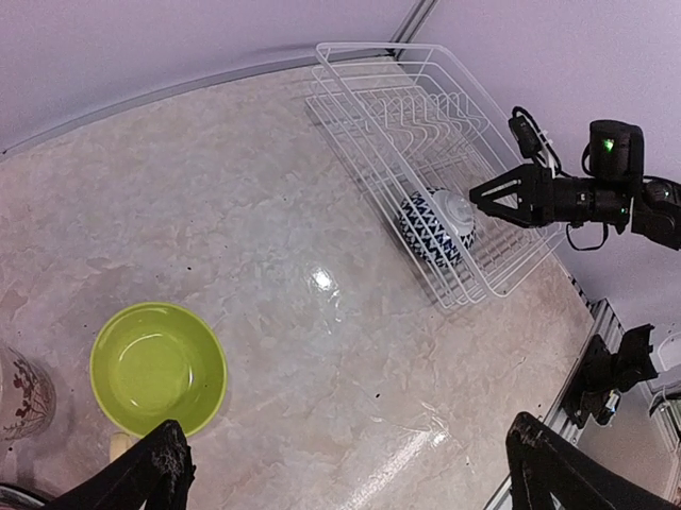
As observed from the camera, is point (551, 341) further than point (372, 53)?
No

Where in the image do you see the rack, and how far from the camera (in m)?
(404, 106), 0.659 m

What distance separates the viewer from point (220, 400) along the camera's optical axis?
27.7 centimetres

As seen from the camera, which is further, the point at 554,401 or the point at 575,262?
the point at 575,262

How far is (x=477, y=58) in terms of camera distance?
0.662 metres

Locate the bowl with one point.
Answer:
(434, 223)

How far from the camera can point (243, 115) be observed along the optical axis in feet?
1.642

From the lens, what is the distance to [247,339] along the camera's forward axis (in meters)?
0.374

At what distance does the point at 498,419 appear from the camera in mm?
447

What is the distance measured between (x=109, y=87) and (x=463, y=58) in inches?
26.02

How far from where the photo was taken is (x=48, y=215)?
1.095ft

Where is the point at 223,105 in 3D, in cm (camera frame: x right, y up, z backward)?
(-17.0, 21.6, -49.5)

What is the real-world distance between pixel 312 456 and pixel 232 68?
56.7 centimetres

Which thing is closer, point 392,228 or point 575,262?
point 392,228

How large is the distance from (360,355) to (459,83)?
61.4 cm

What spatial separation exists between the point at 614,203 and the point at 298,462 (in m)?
0.457

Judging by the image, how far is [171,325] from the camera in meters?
0.299

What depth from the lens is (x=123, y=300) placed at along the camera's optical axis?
338 mm

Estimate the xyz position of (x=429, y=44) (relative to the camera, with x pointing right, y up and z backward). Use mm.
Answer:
(194, 469, -728)
